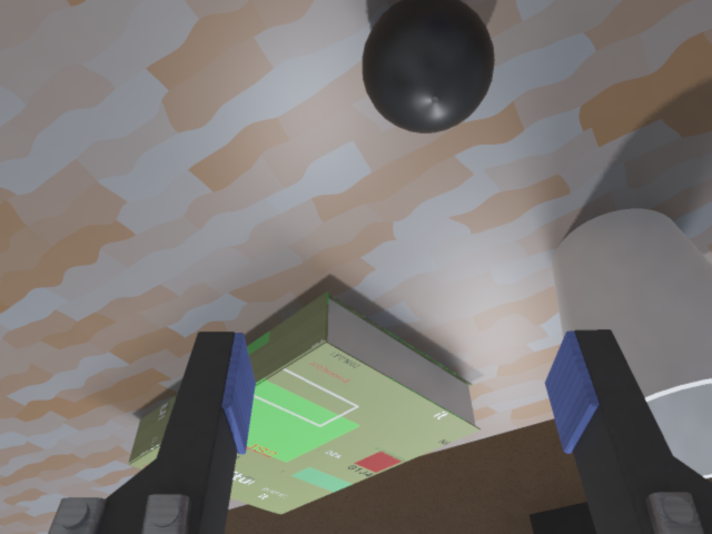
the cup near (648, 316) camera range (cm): 21
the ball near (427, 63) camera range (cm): 16
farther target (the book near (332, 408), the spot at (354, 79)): book near (332, 408)
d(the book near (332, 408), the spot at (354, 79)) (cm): 19
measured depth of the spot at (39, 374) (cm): 35
